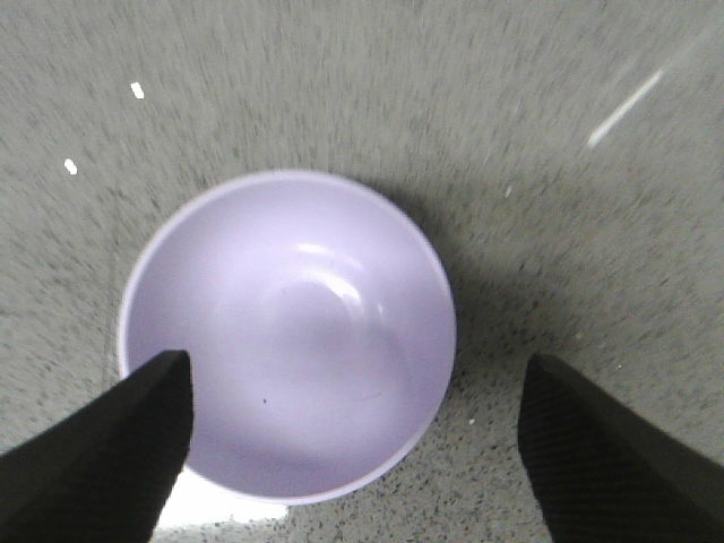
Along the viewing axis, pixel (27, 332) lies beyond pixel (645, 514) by 7.9 inches.
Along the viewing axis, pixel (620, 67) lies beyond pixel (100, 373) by 2.1 inches.
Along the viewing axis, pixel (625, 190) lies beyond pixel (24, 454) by 9.1 inches.
